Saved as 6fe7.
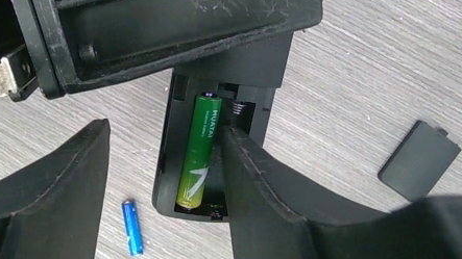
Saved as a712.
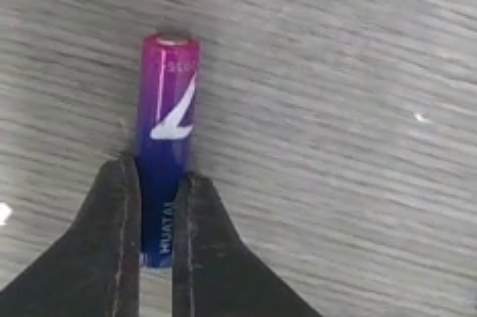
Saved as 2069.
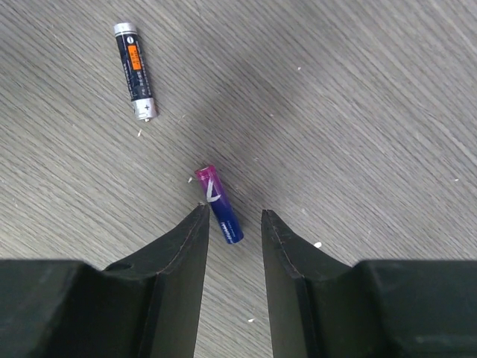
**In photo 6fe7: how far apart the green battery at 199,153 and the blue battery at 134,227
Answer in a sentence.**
The segment joining the green battery at 199,153 and the blue battery at 134,227 has a length of 199 millimetres.

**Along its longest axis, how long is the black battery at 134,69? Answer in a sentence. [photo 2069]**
The longest side of the black battery at 134,69 is approximately 43 millimetres.

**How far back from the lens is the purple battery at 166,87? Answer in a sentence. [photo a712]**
Along the camera's viewing axis, the purple battery at 166,87 is 138 millimetres out.

